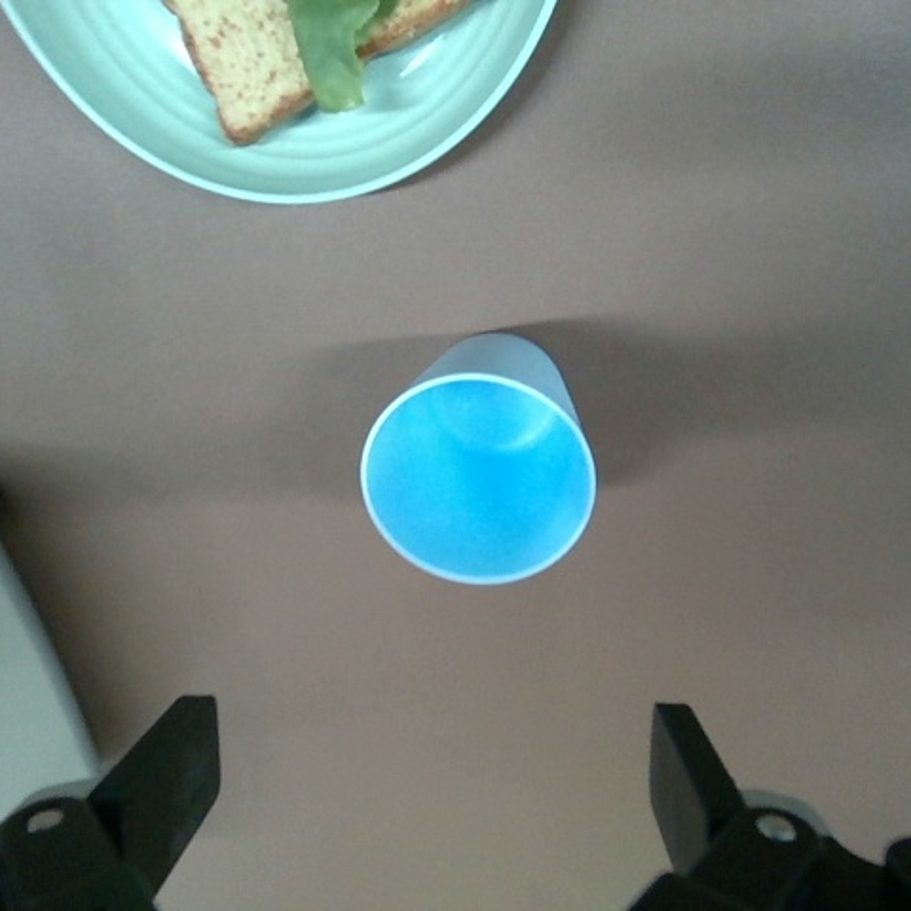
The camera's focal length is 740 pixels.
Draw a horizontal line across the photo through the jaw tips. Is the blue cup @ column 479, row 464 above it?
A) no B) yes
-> B
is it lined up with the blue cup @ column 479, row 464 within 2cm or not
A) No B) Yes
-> A
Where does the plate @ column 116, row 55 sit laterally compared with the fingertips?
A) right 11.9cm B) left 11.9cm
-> B
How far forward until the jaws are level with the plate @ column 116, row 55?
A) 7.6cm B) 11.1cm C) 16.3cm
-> B
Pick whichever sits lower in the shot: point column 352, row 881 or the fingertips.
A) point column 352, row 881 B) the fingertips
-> A
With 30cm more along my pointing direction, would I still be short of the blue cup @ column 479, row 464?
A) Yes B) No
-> B
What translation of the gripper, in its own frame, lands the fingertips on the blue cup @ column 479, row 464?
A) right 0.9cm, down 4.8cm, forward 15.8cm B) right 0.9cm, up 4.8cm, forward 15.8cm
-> B
